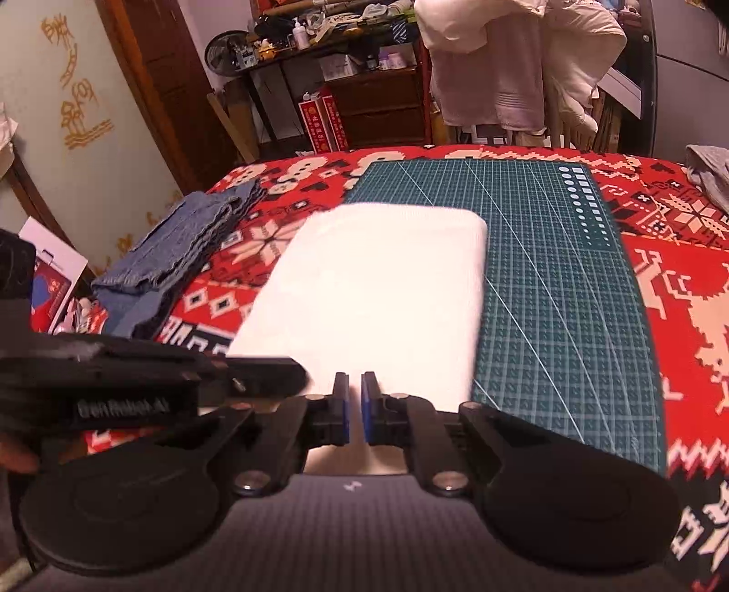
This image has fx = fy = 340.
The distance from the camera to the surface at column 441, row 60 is 27.1 inches.
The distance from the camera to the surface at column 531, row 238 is 10.4 inches.
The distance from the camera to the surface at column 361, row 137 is 68.6 inches.
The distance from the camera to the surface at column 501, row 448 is 2.4 inches.
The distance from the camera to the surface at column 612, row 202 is 10.7 inches.
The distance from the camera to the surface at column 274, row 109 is 84.8 inches.
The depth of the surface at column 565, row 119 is 25.6 inches.
